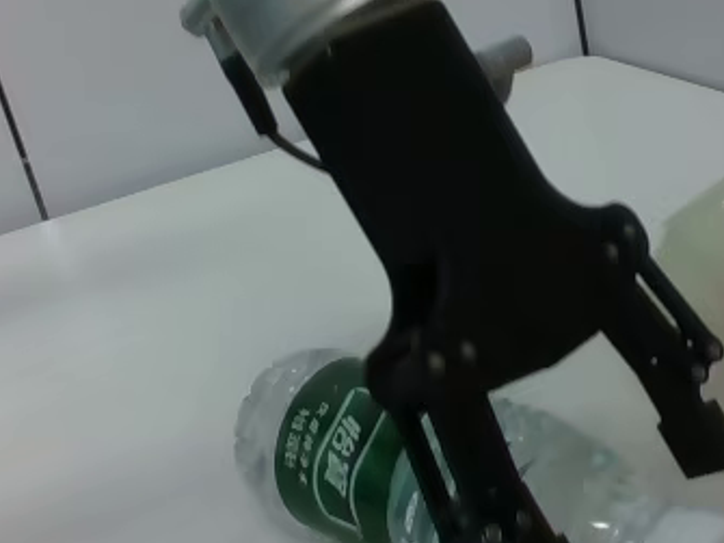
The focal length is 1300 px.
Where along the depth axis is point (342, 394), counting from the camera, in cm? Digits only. 40.0
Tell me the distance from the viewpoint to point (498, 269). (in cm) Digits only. 29.8
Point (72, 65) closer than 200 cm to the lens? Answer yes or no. Yes.
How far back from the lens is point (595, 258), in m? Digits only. 0.304
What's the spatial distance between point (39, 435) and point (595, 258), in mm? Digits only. 330
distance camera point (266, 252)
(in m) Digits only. 0.710
